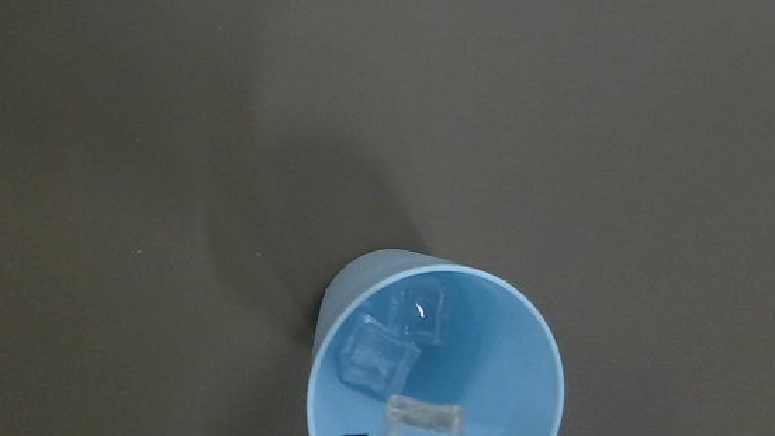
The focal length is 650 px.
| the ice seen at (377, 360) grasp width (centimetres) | 2.9 |
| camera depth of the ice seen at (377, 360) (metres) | 0.259 |
